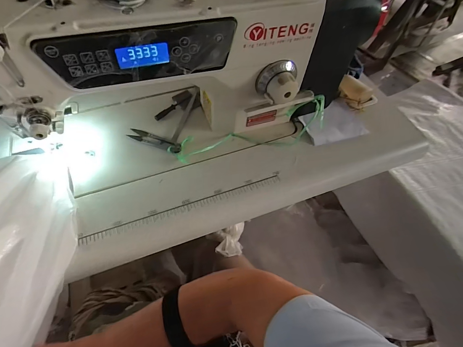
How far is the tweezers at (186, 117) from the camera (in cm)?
50.3
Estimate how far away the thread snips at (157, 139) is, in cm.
46.7
